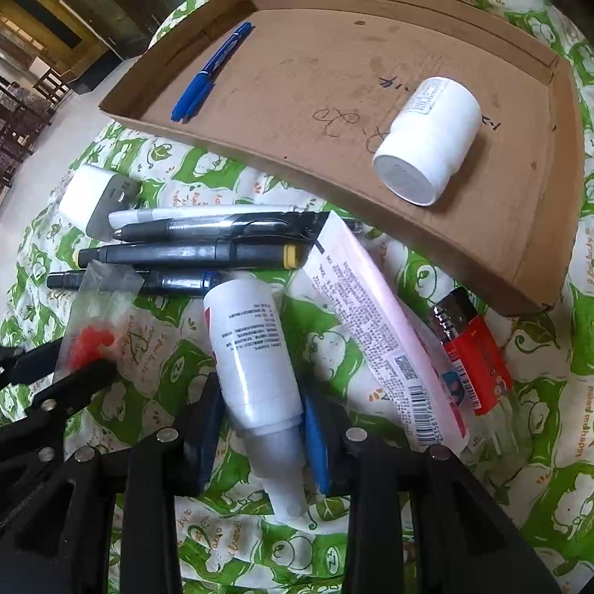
the white squeeze bottle located at (x=258, y=384) aperture needed (cm)	2.7
